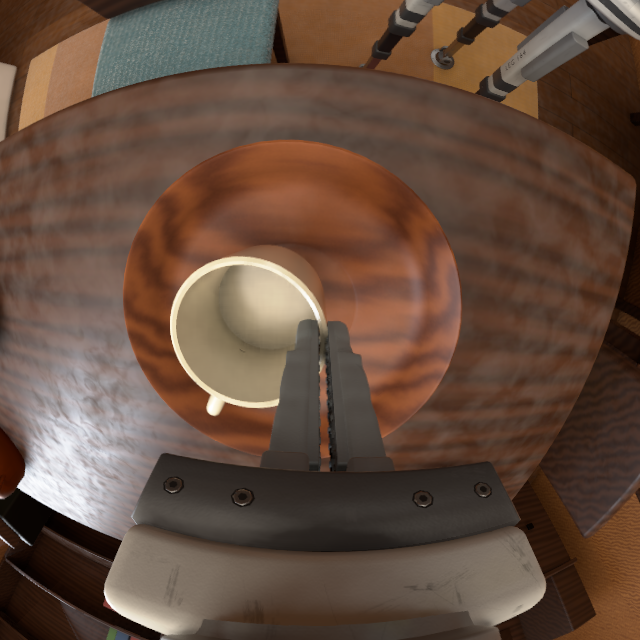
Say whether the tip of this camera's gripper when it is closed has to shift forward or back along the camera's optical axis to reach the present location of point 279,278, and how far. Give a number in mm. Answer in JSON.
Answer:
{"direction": "forward", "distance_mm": 44}

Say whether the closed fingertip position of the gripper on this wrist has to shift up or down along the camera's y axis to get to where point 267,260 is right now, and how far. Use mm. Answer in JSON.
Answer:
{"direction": "up", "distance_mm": 37}

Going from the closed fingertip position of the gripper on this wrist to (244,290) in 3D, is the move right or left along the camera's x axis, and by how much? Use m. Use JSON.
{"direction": "left", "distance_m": 0.058}

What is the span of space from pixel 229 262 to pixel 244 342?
0.340 feet

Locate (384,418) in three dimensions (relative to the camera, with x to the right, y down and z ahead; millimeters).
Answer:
(62, 95, 268)

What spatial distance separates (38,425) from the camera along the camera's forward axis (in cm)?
36.8

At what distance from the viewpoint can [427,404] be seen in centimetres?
32.9

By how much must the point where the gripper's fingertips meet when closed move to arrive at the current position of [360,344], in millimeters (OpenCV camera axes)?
(38, 16, 114)

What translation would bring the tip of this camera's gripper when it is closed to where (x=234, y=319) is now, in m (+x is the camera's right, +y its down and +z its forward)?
(-0.068, -0.008, 0.056)

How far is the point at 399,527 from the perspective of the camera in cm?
4.5

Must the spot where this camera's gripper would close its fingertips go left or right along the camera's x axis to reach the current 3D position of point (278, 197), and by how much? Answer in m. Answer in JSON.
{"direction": "left", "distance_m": 0.035}

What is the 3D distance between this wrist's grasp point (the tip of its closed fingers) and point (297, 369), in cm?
5.6

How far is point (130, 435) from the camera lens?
0.355m

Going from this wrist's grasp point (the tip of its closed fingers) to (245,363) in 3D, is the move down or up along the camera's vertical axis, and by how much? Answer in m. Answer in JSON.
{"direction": "down", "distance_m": 0.024}

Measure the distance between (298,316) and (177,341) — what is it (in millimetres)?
95

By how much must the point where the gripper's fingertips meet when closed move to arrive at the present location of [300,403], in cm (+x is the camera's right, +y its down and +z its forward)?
(-0.8, 2.0, -7.3)

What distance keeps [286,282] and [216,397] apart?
0.095 metres

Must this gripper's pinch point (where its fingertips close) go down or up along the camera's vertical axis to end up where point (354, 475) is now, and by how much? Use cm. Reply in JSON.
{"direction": "down", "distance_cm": 2.6}

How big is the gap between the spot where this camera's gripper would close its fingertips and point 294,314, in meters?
0.059

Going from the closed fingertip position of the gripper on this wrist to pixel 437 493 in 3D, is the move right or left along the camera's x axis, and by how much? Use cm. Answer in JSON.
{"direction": "right", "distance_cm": 2.4}
